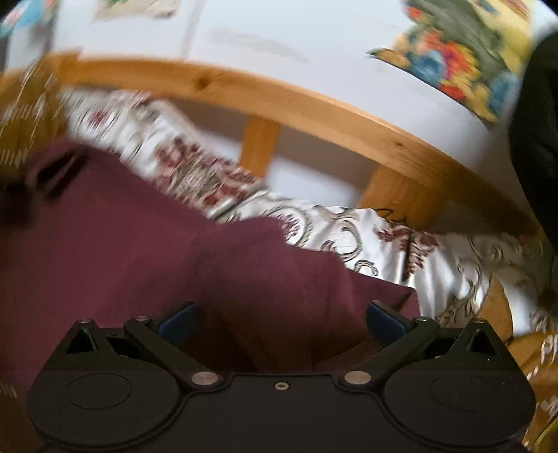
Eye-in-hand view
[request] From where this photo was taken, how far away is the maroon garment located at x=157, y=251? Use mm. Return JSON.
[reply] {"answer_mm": 210}
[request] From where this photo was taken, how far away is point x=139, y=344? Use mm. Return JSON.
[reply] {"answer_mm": 70}
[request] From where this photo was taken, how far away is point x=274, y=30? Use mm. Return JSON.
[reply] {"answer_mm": 306}
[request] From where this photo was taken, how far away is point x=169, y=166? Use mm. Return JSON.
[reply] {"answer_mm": 328}
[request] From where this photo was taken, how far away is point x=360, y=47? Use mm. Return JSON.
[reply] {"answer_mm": 295}
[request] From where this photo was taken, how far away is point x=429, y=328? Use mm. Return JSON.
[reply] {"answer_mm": 77}
